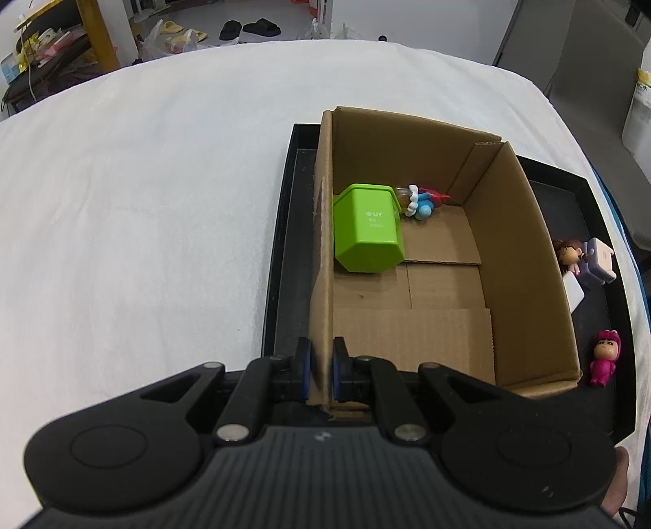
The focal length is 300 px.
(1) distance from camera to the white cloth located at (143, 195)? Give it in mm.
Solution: about 294 millimetres
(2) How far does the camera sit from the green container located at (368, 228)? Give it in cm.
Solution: about 20.3 centimetres
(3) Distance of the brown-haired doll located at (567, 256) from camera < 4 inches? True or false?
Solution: false
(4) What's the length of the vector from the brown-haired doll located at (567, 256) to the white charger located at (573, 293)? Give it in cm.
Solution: about 4.5 centimetres
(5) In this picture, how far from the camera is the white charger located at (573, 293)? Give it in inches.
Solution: about 9.5 inches
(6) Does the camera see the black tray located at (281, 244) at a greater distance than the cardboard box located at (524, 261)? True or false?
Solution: true
